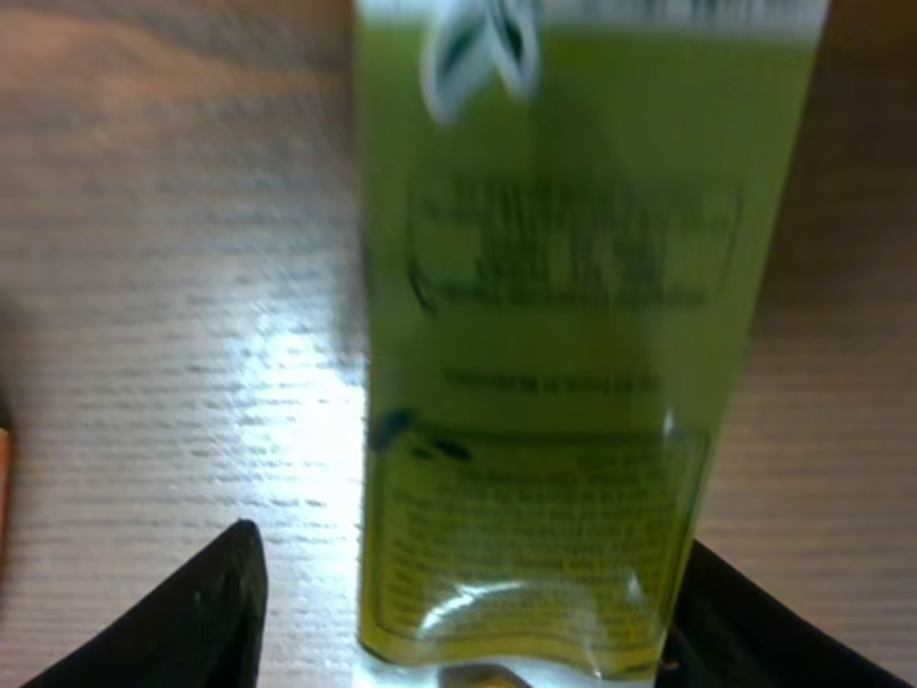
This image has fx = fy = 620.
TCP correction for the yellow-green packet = Right 1 cm, up 7 cm.
